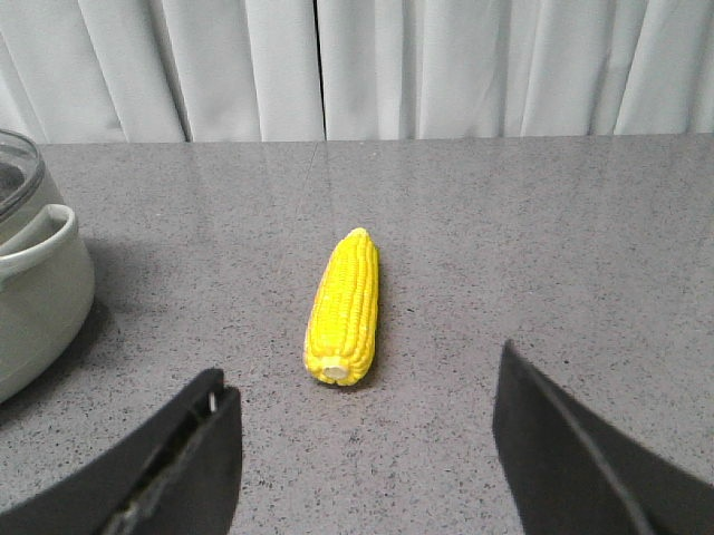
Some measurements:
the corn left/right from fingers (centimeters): left by 1.2
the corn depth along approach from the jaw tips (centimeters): 25.6
